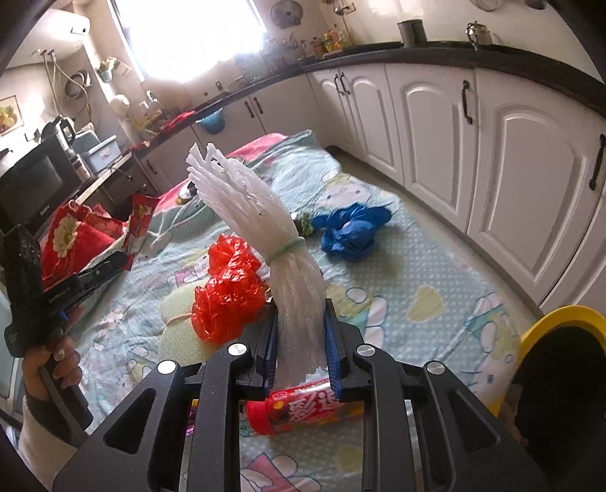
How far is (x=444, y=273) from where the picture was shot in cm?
18.6

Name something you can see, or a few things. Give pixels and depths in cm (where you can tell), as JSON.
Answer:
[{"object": "red candy tube", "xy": [303, 409], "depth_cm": 12.7}, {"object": "blue plastic bag", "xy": [352, 227], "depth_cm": 22.5}, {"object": "yellow-rimmed bin", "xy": [561, 321]}, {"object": "white foam net sleeve", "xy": [261, 212]}, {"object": "crumpled red plastic bag", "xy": [227, 287], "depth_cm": 18.8}]

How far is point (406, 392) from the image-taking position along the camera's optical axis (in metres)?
0.06

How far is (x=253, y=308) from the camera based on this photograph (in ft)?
0.61

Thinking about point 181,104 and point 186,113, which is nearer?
point 186,113

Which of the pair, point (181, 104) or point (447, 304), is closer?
point (447, 304)

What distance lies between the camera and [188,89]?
4.752 feet

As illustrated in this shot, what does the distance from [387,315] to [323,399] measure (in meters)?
0.09

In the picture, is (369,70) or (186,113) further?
(186,113)

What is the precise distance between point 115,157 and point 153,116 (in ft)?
1.95

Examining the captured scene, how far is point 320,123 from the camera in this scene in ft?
4.81

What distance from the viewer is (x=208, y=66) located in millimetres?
1374

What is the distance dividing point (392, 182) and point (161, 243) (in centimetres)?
114.2

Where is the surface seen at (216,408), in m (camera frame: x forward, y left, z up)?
(0.050, 0.024, -0.044)

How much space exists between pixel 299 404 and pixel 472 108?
0.71 m

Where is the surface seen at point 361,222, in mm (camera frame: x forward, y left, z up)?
(227, -61, 26)

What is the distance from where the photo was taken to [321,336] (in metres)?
0.10

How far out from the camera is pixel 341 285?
0.22m
